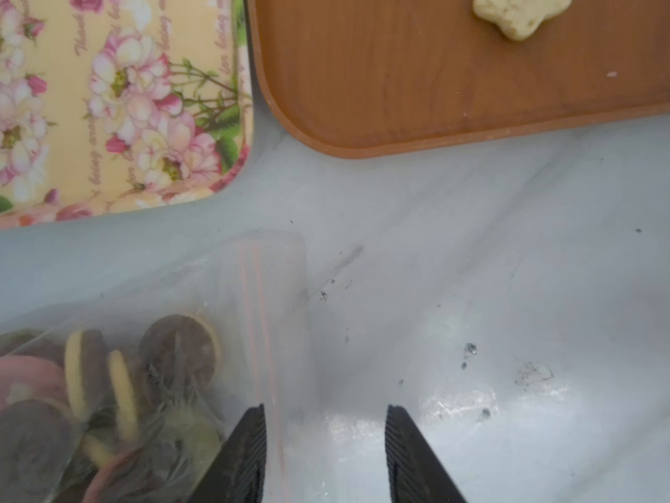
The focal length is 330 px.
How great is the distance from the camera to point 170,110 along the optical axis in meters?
0.127

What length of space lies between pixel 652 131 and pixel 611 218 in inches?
1.27

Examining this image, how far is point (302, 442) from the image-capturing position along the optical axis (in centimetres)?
13.2

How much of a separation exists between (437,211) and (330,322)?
57 mm

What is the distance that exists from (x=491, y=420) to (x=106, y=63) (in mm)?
198

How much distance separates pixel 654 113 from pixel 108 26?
201 mm

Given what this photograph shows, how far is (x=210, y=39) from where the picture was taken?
0.125m

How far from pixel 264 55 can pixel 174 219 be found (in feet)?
0.227

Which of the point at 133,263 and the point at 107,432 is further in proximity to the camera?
the point at 133,263

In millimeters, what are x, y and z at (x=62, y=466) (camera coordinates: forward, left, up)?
(106, 88, -65)

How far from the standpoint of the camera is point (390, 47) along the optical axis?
122mm

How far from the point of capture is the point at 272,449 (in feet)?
0.436

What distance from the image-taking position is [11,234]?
135mm

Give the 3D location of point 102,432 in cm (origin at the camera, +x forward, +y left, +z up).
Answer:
(11.1, 7.8, -5.7)

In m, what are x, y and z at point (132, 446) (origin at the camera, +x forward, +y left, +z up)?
(0.113, 0.069, -0.062)

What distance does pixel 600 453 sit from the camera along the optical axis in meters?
0.126

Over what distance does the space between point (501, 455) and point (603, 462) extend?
0.036m

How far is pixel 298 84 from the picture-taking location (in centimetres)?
12.4

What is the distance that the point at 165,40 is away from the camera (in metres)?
0.126

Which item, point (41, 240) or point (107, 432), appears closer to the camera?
point (107, 432)
